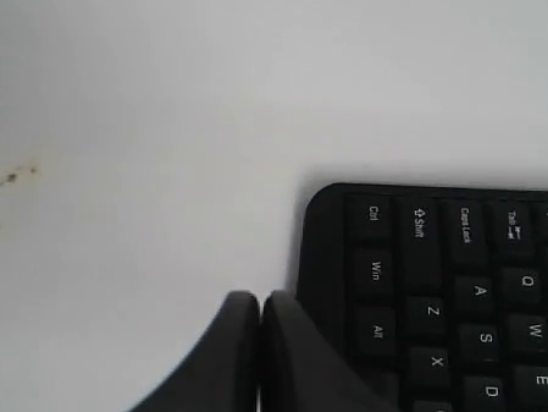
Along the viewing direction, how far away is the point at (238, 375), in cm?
About 8.3 cm.
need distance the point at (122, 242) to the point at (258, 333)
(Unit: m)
Around 0.169 m.
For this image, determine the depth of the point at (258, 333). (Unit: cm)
Around 9.9 cm.
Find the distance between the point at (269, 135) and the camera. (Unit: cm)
The camera is 28.3 cm from the point at (269, 135).
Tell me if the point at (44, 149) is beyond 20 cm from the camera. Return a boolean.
True
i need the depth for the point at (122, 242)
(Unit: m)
Depth: 0.257 m.
